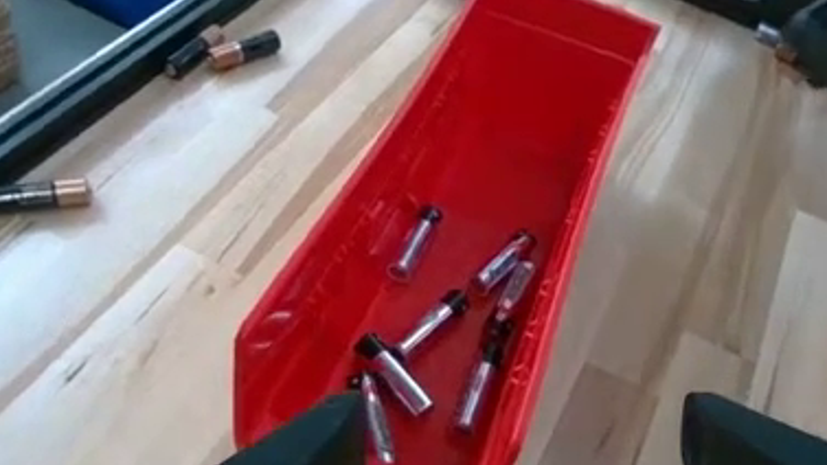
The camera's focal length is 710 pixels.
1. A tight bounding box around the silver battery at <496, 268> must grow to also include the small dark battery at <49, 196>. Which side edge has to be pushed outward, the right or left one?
Left.
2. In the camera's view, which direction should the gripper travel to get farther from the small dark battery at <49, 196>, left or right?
Right.
